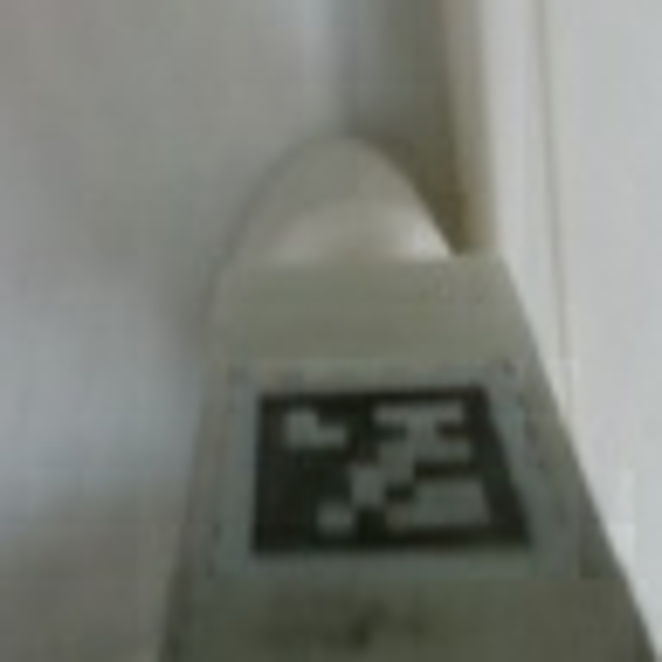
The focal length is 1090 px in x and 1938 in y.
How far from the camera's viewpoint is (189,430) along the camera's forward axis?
0.157 meters

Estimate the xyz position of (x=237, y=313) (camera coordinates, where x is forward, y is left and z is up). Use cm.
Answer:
(10.4, 0.9, 0.1)

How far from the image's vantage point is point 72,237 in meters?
0.151

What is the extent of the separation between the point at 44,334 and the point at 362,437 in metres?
0.076

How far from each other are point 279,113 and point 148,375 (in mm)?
28

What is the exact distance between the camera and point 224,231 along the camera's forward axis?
0.153m

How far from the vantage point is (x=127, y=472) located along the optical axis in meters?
0.157

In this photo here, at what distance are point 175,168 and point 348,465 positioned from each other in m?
0.071

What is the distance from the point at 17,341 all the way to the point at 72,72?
0.075 ft

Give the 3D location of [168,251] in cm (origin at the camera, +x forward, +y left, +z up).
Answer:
(15.3, 2.3, 0.6)

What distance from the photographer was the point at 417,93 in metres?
0.153

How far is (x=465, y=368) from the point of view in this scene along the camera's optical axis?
0.097 metres

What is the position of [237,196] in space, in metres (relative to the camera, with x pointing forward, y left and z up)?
(0.153, 0.013, 0.011)

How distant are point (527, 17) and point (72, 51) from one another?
0.062 metres

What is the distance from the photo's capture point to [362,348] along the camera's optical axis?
100mm

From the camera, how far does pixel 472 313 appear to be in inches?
4.09

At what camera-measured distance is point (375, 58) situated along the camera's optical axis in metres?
0.152
